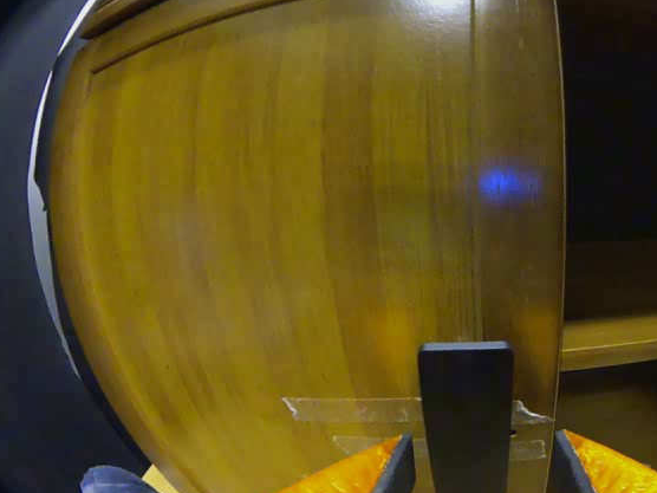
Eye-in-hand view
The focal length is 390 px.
Q1. I'd like the distance from the camera to the surface at (284,59).
A) 13.5 centimetres B) 8.2 centimetres
A1. A

Q2. Is the surface at (262,274) more distant from the camera than 9 centimetres?
A) No B) Yes
A2. B

Q3. Estimate the true distance between the surface at (537,167) and the surface at (359,119).
A) 3.6 centimetres B) 1.8 centimetres C) 7.3 centimetres D) 0.9 centimetres
A3. C

Q4. Please compute the straight-line distance between the surface at (494,234) and the surface at (284,59).
A) 22.5 centimetres B) 11.7 centimetres C) 43.4 centimetres
A4. B

Q5. From the camera's point of view, is the surface at (494,234) or the surface at (396,484) farther away?
A) the surface at (494,234) B) the surface at (396,484)
A5. A

